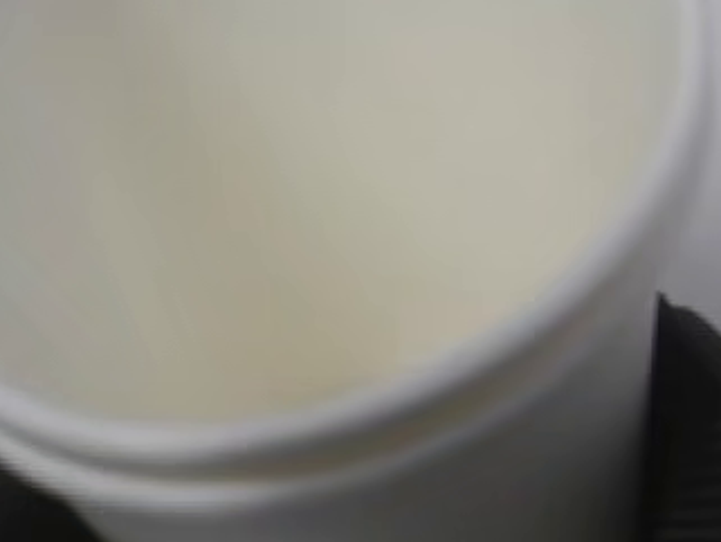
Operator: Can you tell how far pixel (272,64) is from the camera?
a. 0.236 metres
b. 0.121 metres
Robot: b. 0.121 metres
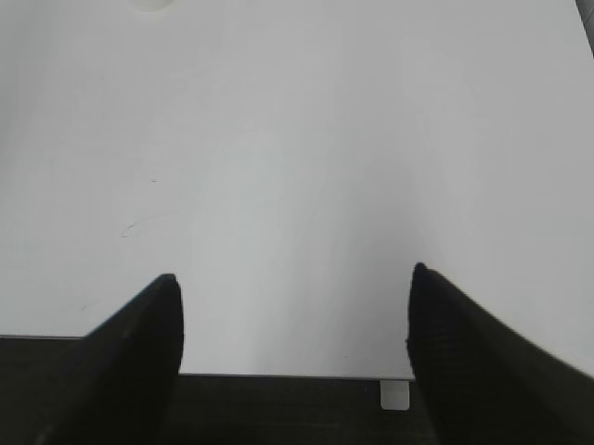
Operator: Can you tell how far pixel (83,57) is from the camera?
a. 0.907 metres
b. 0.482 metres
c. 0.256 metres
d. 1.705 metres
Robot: b. 0.482 metres
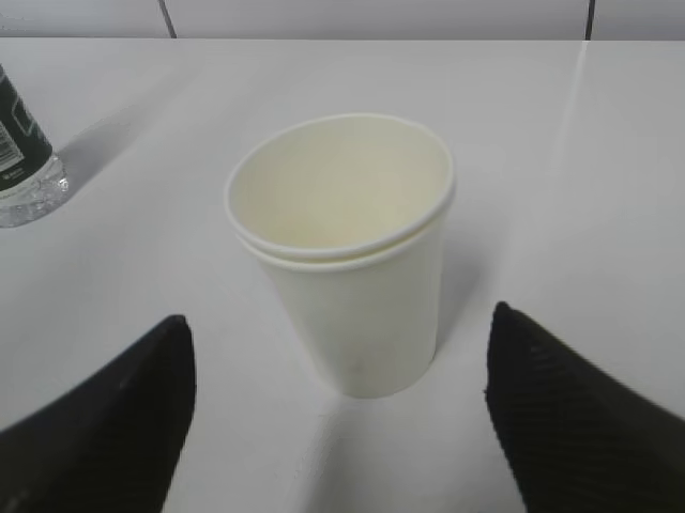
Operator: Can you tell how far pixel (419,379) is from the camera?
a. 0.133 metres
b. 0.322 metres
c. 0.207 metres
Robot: c. 0.207 metres
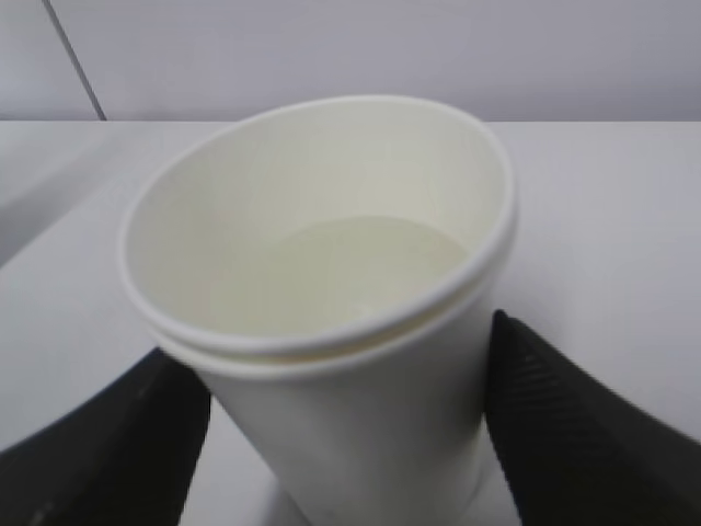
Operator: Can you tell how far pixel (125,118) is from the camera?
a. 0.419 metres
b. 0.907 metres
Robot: a. 0.419 metres
